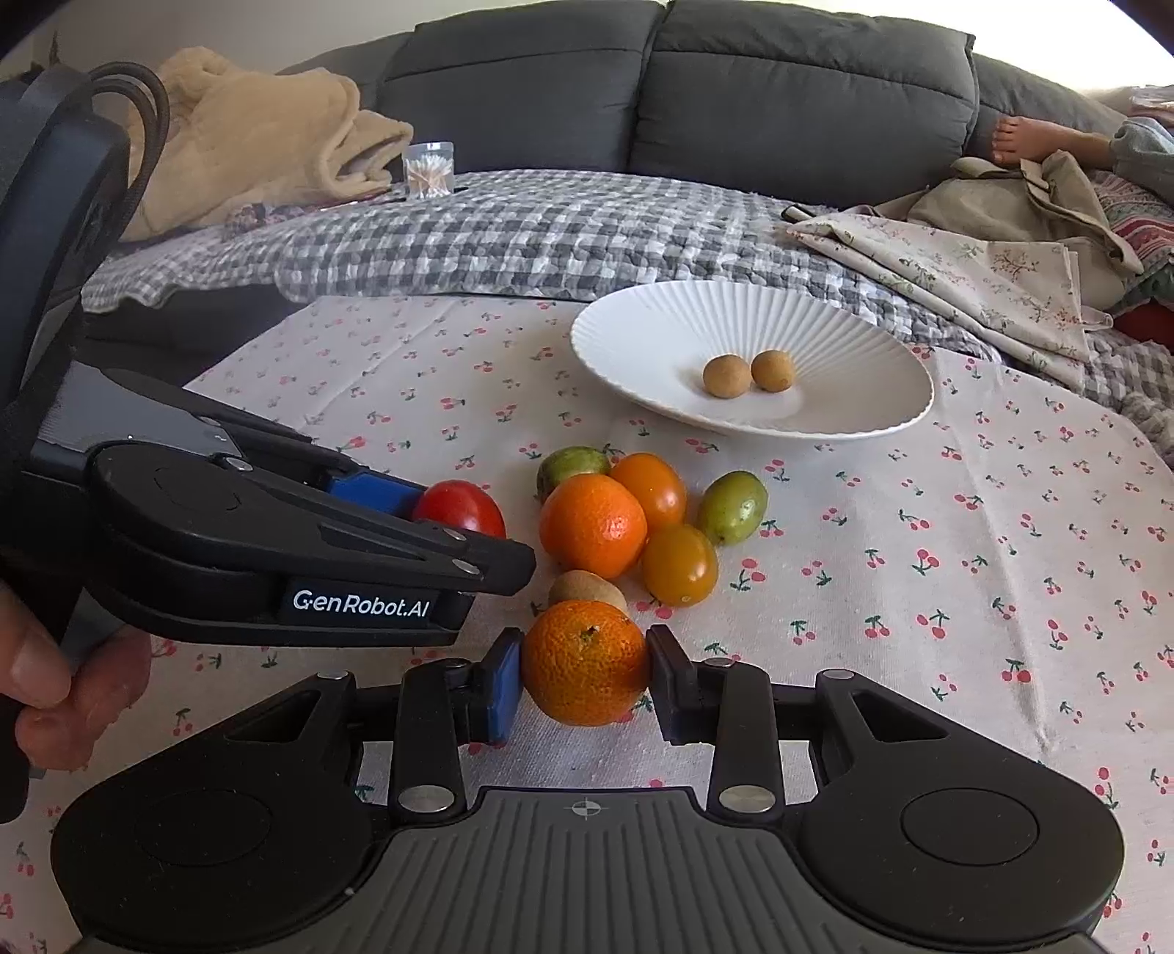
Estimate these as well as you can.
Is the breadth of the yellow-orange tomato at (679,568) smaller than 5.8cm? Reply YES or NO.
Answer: YES.
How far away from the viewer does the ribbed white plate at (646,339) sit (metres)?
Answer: It's about 0.337m away.
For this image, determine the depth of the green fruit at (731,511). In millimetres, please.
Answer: 218mm.
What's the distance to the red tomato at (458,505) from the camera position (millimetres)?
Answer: Estimated at 177mm.
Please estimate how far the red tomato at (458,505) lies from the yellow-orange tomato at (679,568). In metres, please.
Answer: About 0.081m.
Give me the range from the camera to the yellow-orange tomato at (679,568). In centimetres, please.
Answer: Somewhere near 19.5cm.
